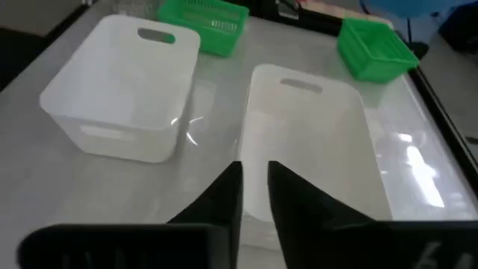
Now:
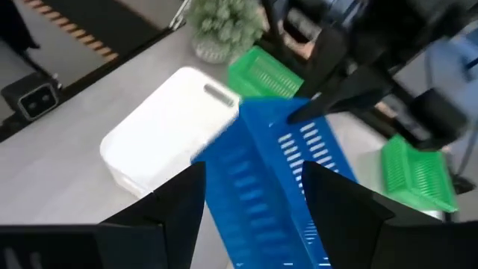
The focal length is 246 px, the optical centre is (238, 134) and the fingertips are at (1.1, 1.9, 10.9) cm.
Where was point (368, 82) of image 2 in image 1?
out of view
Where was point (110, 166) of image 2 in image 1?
[62, 117]
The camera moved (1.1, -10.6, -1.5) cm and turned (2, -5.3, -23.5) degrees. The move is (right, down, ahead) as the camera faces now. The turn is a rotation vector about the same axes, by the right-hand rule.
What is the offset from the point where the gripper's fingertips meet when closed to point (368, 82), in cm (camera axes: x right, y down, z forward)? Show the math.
In image 1: out of view, so can't triangulate
Depth ~ 18.6 cm
Right of the camera ~ 10.0 cm
Down from the camera ~ -3.9 cm
From the fingertips = (right, down, depth) - fingertips = (10.0, -3.9, 18.6) - (1.1, 1.9, 10.9) = (8.9, -5.8, 7.7) cm
Between the fingers? no
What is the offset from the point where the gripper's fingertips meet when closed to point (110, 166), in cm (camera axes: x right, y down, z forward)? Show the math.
In image 1: (62, 117)
Lens distortion: small
Without the rotation = (62, 117) rotated by (-2, 5.3, 23.5) degrees = (113, 66)
Parallax in y = 66 - 166 = -100 px
Pixels from centre = 66 - 134 = -68 px
Depth = (focal length * move down - pixels from centre * move ahead) / parallax = (246 * (-10.6) - (-68) * (-1.5)) / (-100) = (-2607.6 - 102) / (-100) = -2709.6 / (-100) = 27.1 cm
Right of the camera ~ -14.3 cm
Down from the camera ~ 3.6 cm
From the fingertips = (right, down, depth) - fingertips = (-14.3, 3.6, 27.1) - (1.1, 1.9, 10.9) = (-15.4, 1.7, 16.2) cm
Between the fingers? no
